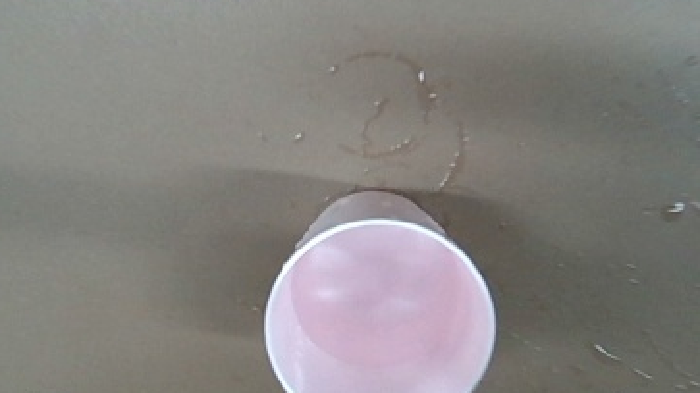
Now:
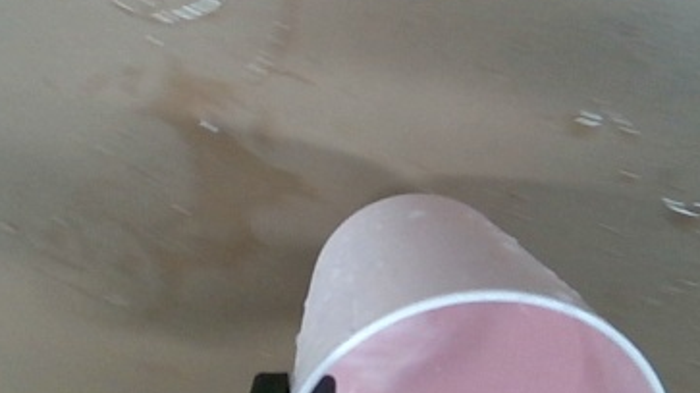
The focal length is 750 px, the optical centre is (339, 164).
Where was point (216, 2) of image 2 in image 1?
[410, 141]
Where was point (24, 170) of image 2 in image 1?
[270, 265]
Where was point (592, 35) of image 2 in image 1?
[676, 148]
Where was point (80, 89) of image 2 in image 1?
[312, 206]
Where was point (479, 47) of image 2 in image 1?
[595, 161]
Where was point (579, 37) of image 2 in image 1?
[667, 150]
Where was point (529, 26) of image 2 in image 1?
[630, 144]
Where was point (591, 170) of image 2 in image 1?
[682, 244]
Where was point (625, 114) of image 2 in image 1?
out of view
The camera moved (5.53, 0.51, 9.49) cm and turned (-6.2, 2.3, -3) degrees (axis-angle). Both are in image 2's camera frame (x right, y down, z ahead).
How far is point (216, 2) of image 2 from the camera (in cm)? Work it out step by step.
In image 1: (410, 141)
Lens distortion: small
With the camera's turn undone = (410, 141) rotated by (6.2, -2.3, 3) degrees = (383, 62)
Shift in x = 383 − 216 = 167 px
Pixels from centre = 383 − 339 = 44 px
Depth = (focal length × move right − pixels from centre × move ahead) / shift = (750 × 5.53 − 44 × 9.49) / 167 = (4147.5 − 417.56) / 167 = 3729.94 / 167 = 22.3 cm
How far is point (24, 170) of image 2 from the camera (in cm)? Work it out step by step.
In image 1: (270, 265)
Lens distortion: small
With the camera's turn undone = (270, 265) rotated by (6.2, -2.3, 3) degrees = (237, 179)
Shift in x = 237 − 24 = 213 px
Pixels from centre = 237 − 339 = -102 px
Depth = (focal length × move right − pixels from centre × move ahead) / shift = (750 × 5.53 − (-102) × 9.49) / 213 = (4147.5 − (-967.98)) / 213 = 5115.48 / 213 = 24.0 cm
